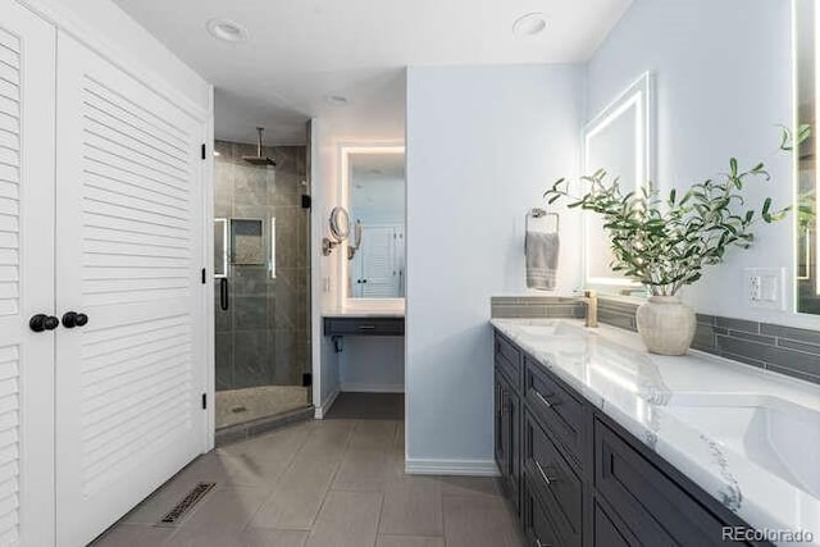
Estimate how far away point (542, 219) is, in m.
2.293
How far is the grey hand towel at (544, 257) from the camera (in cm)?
219.3
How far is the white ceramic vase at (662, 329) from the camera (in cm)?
134.4
